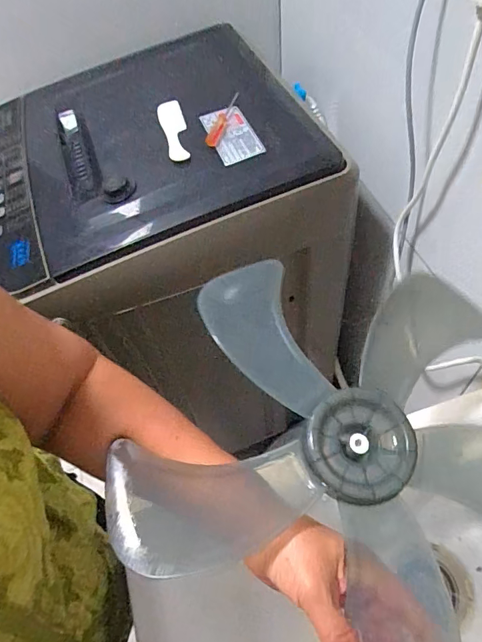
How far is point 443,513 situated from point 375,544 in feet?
1.348

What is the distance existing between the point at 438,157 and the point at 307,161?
16.3cm

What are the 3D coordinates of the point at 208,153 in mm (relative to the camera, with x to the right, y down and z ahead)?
(-45, -237, 622)

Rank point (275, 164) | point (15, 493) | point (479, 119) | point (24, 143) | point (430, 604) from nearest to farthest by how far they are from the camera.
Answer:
point (15, 493) < point (430, 604) < point (479, 119) < point (275, 164) < point (24, 143)

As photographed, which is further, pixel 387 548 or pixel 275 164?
pixel 275 164

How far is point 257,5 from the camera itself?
1.033m

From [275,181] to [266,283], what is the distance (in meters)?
0.221

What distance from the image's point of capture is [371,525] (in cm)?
32.4

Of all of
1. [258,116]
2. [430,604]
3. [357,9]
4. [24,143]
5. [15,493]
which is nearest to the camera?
[15,493]

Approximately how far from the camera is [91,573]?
0.410 m

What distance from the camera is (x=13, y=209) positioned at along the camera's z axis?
0.657 meters

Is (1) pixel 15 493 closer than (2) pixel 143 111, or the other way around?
(1) pixel 15 493

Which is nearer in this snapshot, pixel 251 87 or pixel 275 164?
pixel 275 164

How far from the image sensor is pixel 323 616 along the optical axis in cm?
29.1

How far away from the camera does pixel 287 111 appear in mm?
669

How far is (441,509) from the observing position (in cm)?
65.3

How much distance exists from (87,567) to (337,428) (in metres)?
0.266

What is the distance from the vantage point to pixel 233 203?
1.885 ft

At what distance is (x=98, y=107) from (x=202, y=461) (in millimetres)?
659

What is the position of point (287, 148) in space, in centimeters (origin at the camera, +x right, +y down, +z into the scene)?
(6.7, -24.5, 61.9)

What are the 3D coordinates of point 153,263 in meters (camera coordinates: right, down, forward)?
(-0.123, -0.082, 0.620)

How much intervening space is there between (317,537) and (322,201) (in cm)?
43.6

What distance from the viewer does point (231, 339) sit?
0.379 metres
